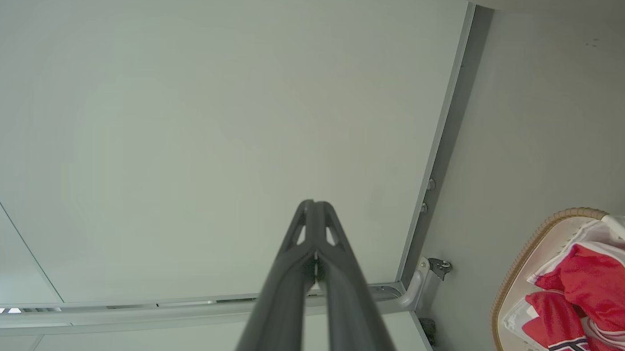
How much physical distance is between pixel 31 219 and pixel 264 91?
0.714 metres

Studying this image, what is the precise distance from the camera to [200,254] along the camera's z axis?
83.6 cm

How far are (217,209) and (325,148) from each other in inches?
13.50

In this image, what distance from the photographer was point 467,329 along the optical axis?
2.373 feet

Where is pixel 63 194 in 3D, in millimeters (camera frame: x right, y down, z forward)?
(-636, 47, 685)

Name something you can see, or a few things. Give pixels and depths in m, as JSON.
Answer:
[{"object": "clothing", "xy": [597, 300], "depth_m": 0.304}]

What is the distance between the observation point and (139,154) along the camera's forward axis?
66.4 centimetres

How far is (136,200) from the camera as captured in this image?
72.3cm

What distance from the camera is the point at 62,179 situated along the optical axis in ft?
2.189

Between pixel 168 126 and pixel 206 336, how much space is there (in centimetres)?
59.1

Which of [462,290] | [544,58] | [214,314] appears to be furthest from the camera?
[214,314]

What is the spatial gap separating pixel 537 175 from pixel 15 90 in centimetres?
107.0

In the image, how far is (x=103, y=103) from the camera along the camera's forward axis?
1.970ft

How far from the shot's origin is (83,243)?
0.767 m

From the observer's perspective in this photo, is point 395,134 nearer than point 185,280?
Yes

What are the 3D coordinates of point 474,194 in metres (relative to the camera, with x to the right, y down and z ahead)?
(0.404, 0.048, 0.703)

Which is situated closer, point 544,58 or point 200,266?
point 544,58

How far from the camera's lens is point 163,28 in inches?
21.98
